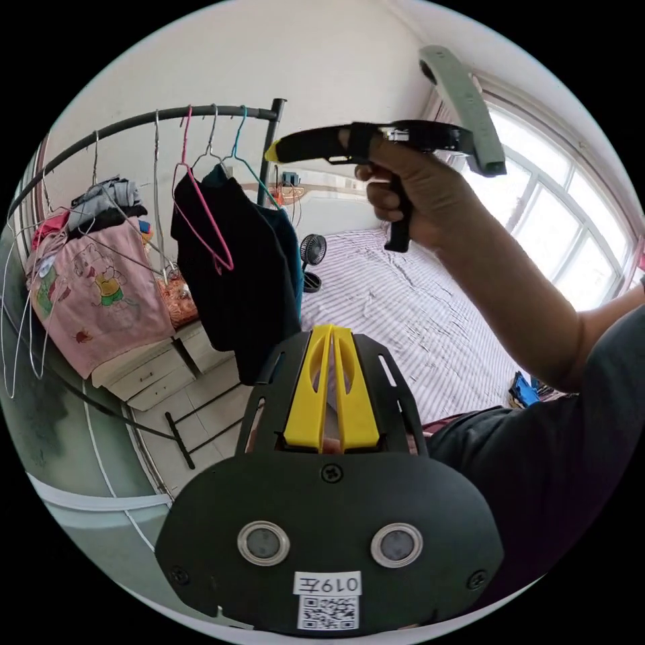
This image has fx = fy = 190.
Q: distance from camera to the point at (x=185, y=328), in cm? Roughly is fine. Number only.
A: 91
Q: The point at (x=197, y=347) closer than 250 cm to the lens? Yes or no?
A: yes
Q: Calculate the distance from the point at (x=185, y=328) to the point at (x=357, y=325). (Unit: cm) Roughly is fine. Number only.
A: 103
